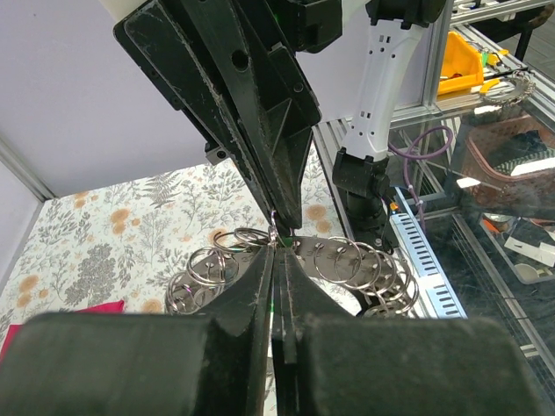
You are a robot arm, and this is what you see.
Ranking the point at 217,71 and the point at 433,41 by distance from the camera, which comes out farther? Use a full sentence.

Comparing how far the point at 217,71 and the point at 433,41 are from the camera, the farther is the point at 433,41.

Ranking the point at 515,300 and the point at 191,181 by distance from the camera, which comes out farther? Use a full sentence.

Comparing how far the point at 515,300 and the point at 191,181 are from the camera, the farther is the point at 191,181.

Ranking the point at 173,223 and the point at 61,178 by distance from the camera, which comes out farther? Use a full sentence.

Comparing how far the point at 173,223 and the point at 61,178 are from the camera, the farther is the point at 61,178.

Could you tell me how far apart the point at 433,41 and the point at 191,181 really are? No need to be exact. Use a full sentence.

The straight-line distance between the point at 433,41 and the point at 191,181 is 63 cm.

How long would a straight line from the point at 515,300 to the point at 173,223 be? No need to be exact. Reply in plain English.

Straight-line distance, the point at 515,300 to the point at 173,223: 63 cm.

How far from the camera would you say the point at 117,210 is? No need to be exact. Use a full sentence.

The z-distance from the camera to the point at 117,210 is 80 cm.

